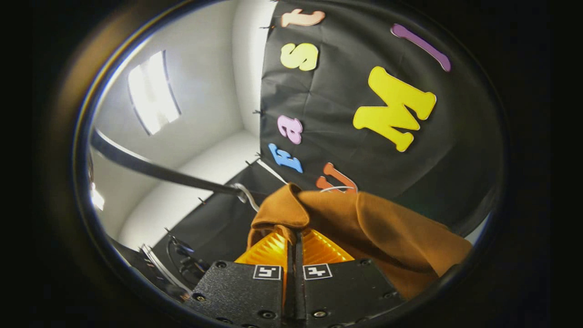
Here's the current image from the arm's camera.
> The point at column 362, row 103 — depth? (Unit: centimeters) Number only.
54.0
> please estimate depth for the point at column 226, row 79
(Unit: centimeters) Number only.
136.9
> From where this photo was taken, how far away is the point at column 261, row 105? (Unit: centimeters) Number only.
98.0
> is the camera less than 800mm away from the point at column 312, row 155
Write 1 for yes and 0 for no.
0
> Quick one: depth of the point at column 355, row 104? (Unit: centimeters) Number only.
57.0
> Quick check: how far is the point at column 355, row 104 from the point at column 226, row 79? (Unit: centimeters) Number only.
168.1
